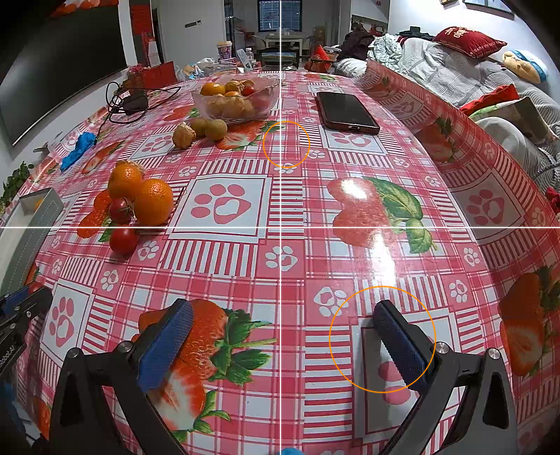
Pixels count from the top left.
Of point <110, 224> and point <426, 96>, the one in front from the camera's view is point <110, 224>.
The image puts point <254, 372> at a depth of 92 mm.
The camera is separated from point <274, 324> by 108 mm.
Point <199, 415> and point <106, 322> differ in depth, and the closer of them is point <199, 415>.
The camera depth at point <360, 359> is 94 mm.
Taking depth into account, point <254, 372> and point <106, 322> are 104 mm apart.
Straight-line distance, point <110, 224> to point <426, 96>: 434 mm.
